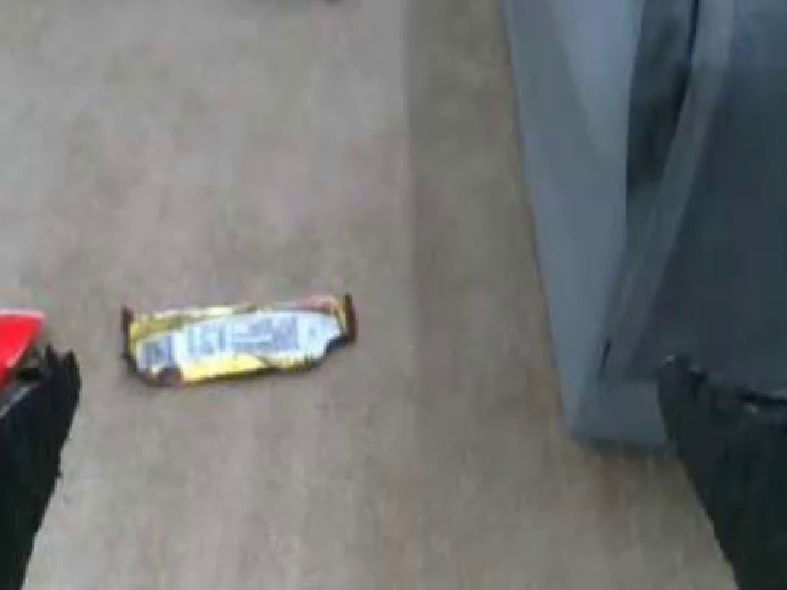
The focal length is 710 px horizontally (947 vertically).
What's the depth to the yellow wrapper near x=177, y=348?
616mm

